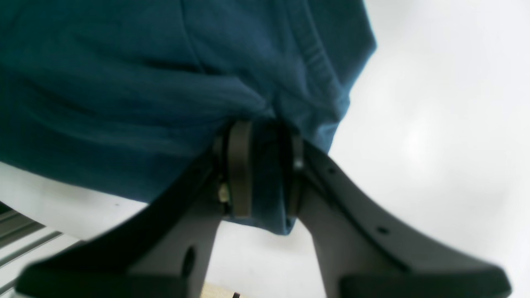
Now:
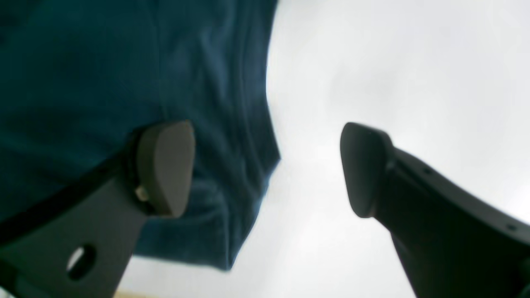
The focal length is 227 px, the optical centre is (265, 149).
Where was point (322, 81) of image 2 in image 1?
out of view
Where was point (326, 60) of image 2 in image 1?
out of view
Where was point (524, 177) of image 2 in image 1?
out of view
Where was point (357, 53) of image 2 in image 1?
out of view
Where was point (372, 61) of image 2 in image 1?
out of view
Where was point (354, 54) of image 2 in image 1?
out of view
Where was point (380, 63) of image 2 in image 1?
out of view
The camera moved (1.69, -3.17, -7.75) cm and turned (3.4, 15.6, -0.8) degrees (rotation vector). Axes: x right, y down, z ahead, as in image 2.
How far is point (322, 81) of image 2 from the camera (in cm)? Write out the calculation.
In image 1: out of view, so can't triangulate
Estimated depth ≈ 18.3 cm
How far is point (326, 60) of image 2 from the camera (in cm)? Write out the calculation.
In image 1: out of view, so can't triangulate
Estimated depth ≈ 18.1 cm
